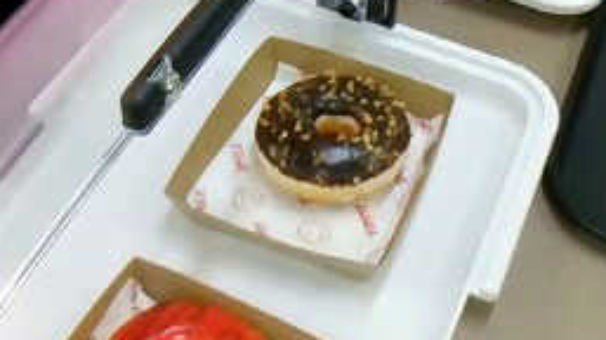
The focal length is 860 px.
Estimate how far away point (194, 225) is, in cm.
48.8
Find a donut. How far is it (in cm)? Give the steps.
Position in the image: (333, 131)
Edges: (255, 138), (409, 138)
Span in the image = 409 - 255 = 154 px
Actual span ≈ 9.2 cm
Distance = focal length * actual span / span in the image = 860 * 9.2 / 154 = 51.4 cm
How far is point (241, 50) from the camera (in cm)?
57.8
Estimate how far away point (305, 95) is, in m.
0.523
